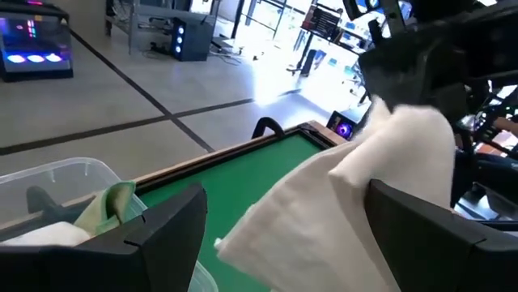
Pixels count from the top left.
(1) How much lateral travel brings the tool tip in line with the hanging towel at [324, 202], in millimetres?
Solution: right: 18 mm
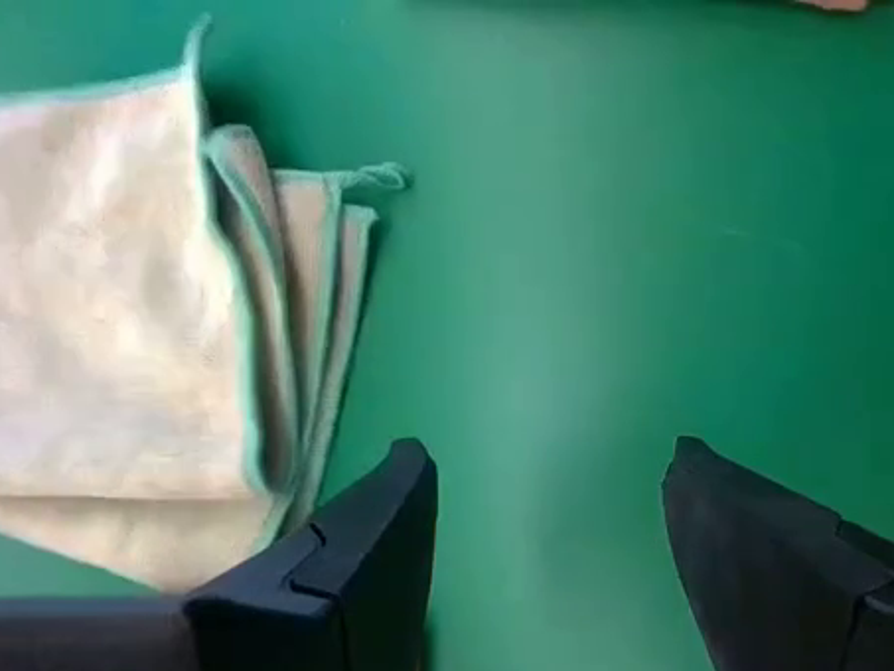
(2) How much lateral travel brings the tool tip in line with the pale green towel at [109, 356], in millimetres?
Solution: left: 172 mm
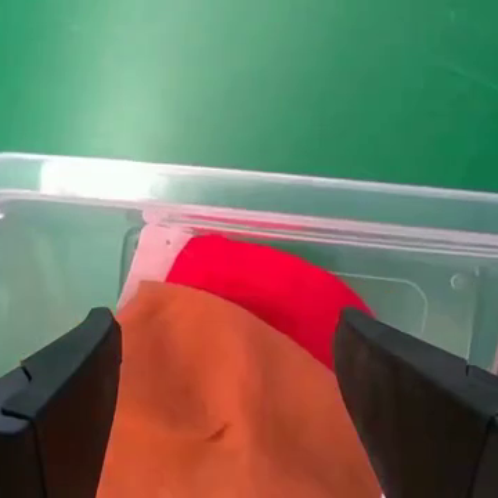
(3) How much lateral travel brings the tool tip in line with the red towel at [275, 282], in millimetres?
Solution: right: 36 mm
